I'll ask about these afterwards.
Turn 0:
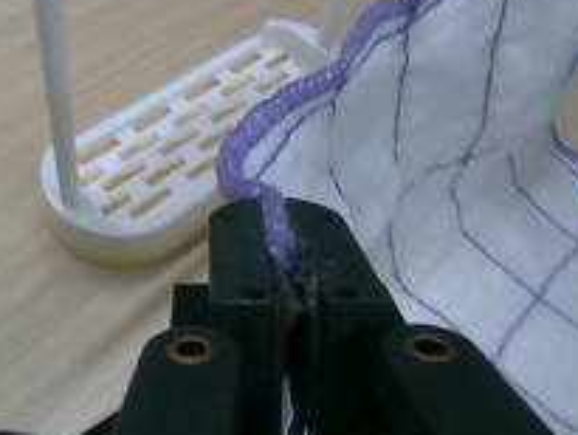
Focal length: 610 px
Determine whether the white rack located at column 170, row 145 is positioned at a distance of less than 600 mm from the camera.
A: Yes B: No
A
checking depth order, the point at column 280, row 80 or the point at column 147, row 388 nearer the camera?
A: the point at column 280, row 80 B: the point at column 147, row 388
B
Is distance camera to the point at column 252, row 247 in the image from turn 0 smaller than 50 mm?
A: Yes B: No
B
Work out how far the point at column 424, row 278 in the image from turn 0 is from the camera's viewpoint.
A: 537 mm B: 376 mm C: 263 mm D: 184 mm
C
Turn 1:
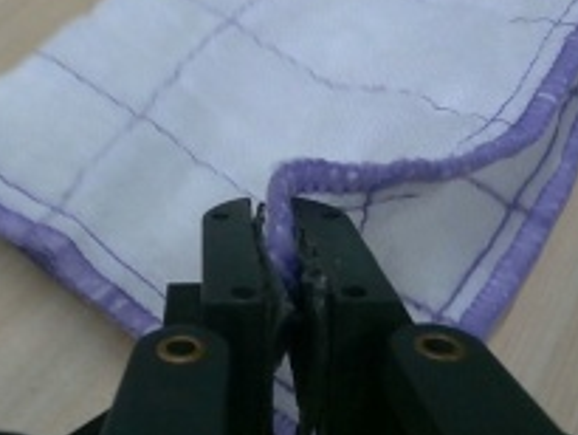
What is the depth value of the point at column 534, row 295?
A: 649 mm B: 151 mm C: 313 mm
B
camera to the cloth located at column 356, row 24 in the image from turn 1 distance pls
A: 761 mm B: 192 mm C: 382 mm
B
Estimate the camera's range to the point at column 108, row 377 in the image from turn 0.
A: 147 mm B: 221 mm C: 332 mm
B
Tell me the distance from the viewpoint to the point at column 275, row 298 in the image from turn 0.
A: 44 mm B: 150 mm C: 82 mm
C
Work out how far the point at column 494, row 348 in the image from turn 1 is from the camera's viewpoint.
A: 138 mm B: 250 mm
A
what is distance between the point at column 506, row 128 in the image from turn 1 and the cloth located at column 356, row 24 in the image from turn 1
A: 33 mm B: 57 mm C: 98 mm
B
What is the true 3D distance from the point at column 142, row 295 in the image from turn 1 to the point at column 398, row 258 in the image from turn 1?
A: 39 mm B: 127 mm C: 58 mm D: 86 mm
C
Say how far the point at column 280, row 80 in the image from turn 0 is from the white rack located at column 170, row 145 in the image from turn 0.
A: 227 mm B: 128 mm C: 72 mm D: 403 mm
C
